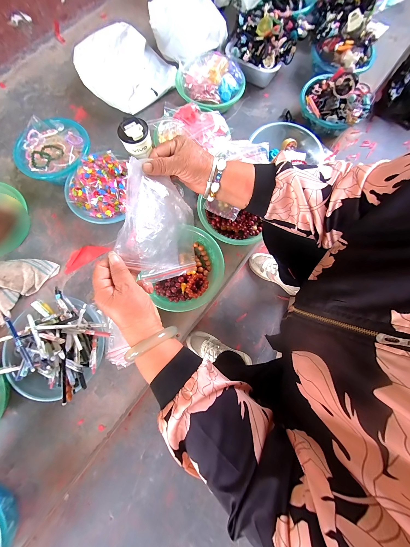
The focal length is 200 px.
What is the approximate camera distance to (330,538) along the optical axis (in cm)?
13.6

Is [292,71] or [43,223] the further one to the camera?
[292,71]

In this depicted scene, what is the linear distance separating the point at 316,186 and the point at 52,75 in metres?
1.156

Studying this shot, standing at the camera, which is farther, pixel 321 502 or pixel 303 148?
pixel 303 148

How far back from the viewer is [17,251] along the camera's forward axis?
0.626 meters

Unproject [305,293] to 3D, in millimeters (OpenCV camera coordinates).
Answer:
(127, 25, 257)

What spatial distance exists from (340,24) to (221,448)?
1.241 meters

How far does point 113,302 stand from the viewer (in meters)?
0.247

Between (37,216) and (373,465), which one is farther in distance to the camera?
(37,216)

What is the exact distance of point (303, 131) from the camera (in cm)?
67.9

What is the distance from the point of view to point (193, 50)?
742mm

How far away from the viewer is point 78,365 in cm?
48.7

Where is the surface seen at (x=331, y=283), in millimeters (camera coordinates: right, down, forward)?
(141, 11, 227)

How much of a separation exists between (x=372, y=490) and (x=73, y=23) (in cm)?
163.1

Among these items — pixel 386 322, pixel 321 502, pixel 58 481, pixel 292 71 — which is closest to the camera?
pixel 321 502

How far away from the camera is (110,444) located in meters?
0.681

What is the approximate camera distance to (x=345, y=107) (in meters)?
0.637

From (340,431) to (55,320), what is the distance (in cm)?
59.2

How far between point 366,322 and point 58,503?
99.8 cm

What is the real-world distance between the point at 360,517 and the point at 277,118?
3.288ft

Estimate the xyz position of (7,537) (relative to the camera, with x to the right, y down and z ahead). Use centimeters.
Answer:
(-41.2, 54.9, 42.3)

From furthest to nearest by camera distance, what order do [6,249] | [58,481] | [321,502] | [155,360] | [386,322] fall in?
[6,249], [58,481], [155,360], [386,322], [321,502]

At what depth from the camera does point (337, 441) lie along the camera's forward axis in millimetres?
180
